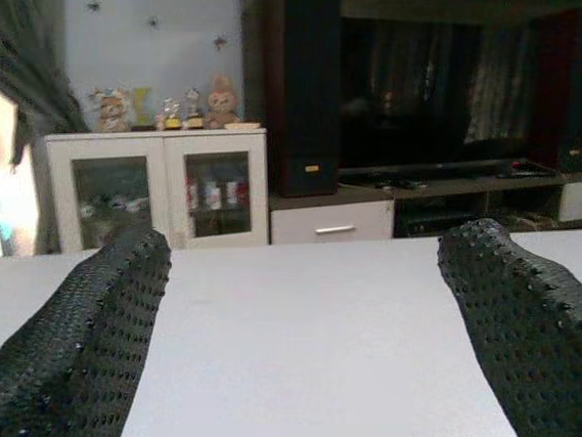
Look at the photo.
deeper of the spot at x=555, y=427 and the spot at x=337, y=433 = the spot at x=337, y=433
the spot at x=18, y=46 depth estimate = 1.20 m
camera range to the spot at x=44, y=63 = 1.24 m
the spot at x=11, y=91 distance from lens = 1.23 m
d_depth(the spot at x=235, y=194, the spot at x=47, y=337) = 1.23 m
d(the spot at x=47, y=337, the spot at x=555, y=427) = 0.08 m
